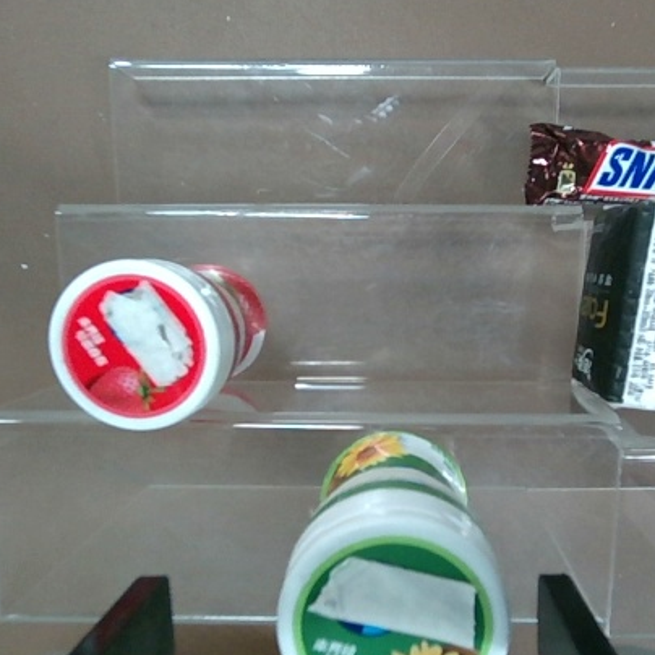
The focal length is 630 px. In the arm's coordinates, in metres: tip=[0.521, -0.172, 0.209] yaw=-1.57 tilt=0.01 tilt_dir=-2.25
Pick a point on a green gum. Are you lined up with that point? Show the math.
Green gum: pixel (393, 615)
Going straight down, the gripper lands at: (357, 581)
Error right in the image ≈ 0.009 m
Error up in the image ≈ -0.002 m
Image right, in the arm's axes = (cos(yaw), sin(yaw)) = (cos(-1.57), sin(-1.57)) = (0.001, -1.000)
Image up, in the arm's axes = (-sin(yaw), cos(yaw)) = (1.000, 0.001)
Move = error right * image right + error up * image up = 0.009 * (0.001, -1.000) + (-0.002) * (1.000, 0.001) = (-0.002, -0.009) m
Goal = tip + move = (0.521, -0.172) + (-0.002, -0.009) = (0.519, -0.181) m
Length of the move = sqrt((-0.002)^2 + (-0.009)^2) = 0.009 m
Lined up (within 0.02 m)? 0.009 < 0.02, so yes
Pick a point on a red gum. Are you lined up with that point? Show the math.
Red gum: pixel (146, 344)
Going straight down, the gripper lands at: (357, 581)
Error right in the image ≈ -0.067 m
Error up in the image ≈ 0.055 m
Image right, in the arm's axes = (cos(yaw), sin(yaw)) = (cos(-1.57), sin(-1.57)) = (0.001, -1.000)
Image up, in the arm's axes = (-sin(yaw), cos(yaw)) = (1.000, 0.001)
Move = error right * image right + error up * image up = -0.067 * (0.001, -1.000) + 0.055 * (1.000, 0.001) = (0.055, 0.067) m
Goal = tip + move = (0.521, -0.172) + (0.055, 0.067) = (0.576, -0.105) m
Length of the move = sqrt(0.055^2 + 0.067^2) = 0.087 m
Lined up (within 0.02 m)? 0.087 >= 0.02, so no
